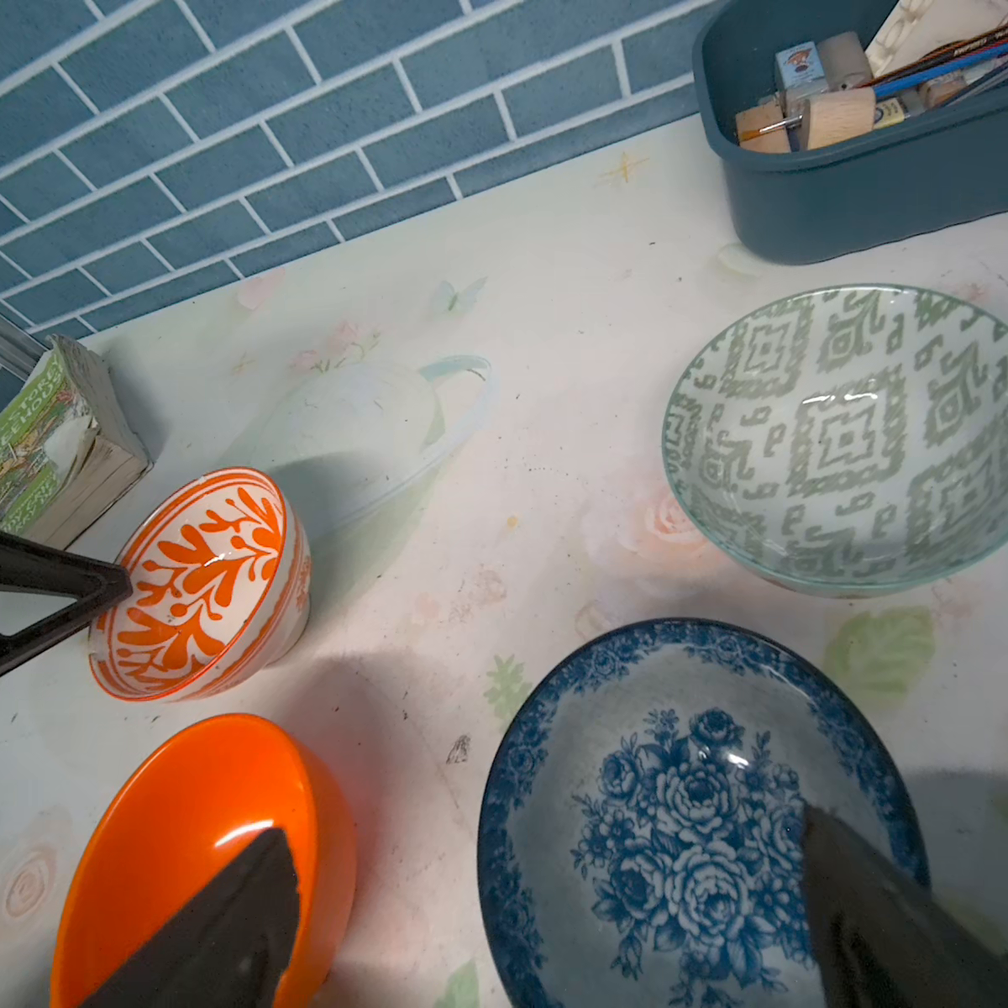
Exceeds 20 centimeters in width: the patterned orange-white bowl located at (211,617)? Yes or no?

no

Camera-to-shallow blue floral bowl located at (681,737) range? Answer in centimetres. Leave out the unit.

20.4

